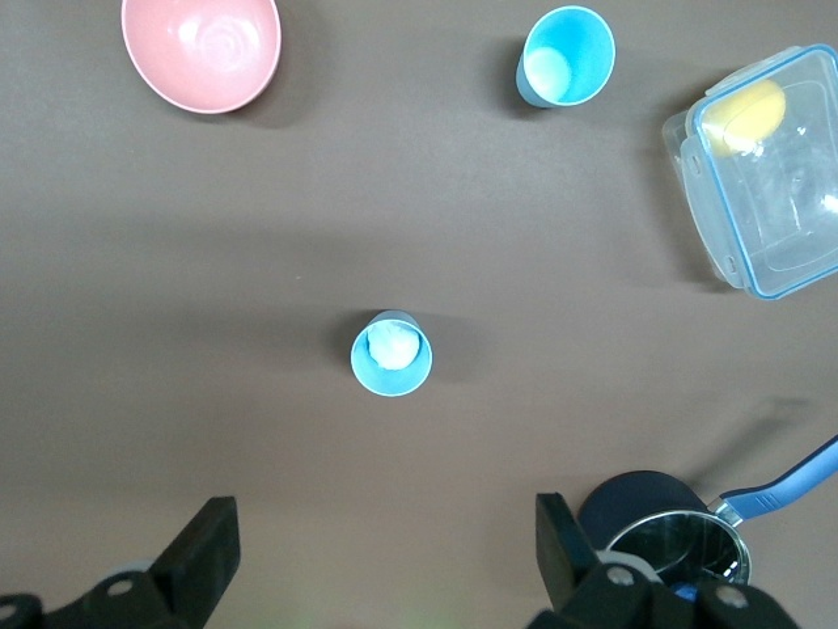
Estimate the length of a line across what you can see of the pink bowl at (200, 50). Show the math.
Actual span ≈ 12.8 cm
Edges: (130, 57), (279, 57)
Apparent span = 279 − 130 = 149 px
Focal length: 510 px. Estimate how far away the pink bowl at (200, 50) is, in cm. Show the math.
Depth = focal length × actual span / apparent span = 510 × 12.8 / 149 = 43.8 cm
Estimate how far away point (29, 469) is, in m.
0.59
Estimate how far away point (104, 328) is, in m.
0.55
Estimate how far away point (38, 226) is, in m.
0.52
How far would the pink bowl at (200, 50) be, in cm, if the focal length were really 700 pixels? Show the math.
Depth = focal length × actual span / apparent span = 700 × 12.8 / 149 = 60.1 cm
